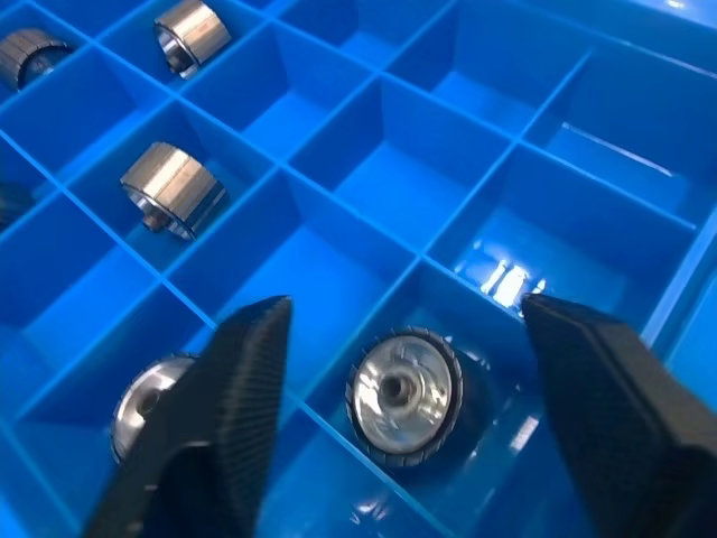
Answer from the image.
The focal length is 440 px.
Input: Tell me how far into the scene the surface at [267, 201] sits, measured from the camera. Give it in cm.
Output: 14.7
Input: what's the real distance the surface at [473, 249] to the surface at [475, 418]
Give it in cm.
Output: 5.9
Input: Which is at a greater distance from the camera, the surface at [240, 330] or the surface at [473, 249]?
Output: surface at [473, 249]
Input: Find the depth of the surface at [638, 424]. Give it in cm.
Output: 6.2
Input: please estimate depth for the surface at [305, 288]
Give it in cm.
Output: 15.5
